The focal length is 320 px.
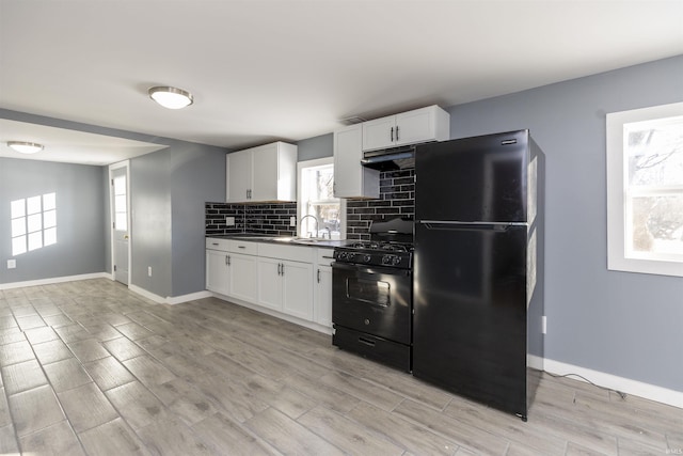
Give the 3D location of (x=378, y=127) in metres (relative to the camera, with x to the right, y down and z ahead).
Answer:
(0.35, -0.97, 3.12)

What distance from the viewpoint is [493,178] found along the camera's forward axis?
6.71 ft

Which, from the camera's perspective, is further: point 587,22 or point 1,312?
point 1,312

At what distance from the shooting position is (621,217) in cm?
223

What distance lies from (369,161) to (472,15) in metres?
1.59

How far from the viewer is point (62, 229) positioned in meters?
5.64

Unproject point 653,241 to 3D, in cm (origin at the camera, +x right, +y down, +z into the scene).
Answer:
(213, 9, 221)

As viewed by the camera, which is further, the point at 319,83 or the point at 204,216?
the point at 204,216

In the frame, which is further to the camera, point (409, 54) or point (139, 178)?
point (139, 178)

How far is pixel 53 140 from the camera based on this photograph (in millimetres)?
3969

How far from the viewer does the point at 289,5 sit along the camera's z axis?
5.29 ft

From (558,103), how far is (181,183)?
4.33 metres

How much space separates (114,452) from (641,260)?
10.9 ft

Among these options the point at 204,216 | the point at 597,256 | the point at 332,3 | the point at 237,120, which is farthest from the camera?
the point at 204,216

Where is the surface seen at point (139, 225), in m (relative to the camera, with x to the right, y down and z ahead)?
(-3.13, -0.03, 5.00)

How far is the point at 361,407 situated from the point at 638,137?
2.62 meters

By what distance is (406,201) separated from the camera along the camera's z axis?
330cm

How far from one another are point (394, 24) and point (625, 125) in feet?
5.84

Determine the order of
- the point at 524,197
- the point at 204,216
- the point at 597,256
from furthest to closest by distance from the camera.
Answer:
the point at 204,216
the point at 597,256
the point at 524,197

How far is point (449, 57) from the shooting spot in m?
2.13

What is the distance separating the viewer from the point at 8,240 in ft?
16.7

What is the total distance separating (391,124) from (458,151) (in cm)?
99

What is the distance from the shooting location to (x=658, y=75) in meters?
2.12
